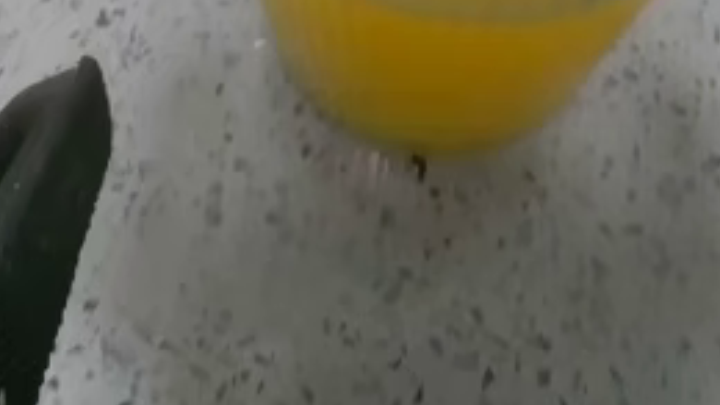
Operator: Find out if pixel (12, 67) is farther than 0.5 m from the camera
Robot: no
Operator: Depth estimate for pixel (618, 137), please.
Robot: roughly 0.183 m
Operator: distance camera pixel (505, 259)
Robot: roughly 0.175 m
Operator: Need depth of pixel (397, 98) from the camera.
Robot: roughly 0.150 m
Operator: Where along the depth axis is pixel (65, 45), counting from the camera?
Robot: roughly 0.187 m
